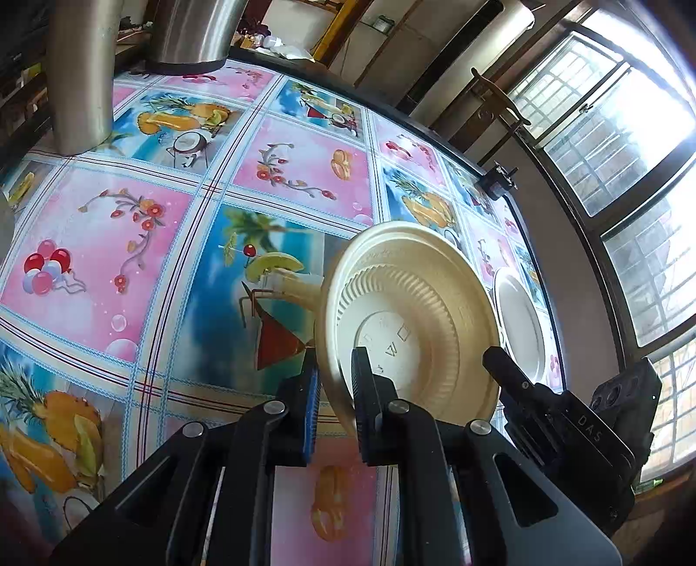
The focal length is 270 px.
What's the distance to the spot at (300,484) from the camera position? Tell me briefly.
Depth: 118 millimetres.

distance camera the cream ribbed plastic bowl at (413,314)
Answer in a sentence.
I'd estimate 193 millimetres.

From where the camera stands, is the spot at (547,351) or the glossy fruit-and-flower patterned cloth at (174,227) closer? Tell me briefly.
The glossy fruit-and-flower patterned cloth at (174,227), I think.

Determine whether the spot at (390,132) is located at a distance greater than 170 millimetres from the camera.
Yes

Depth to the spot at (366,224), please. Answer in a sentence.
It's about 230 millimetres away.

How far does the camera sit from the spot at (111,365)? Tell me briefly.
Around 100 millimetres.

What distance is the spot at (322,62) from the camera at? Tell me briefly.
1521 millimetres, roughly.

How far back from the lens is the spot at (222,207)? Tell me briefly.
174 millimetres or so.

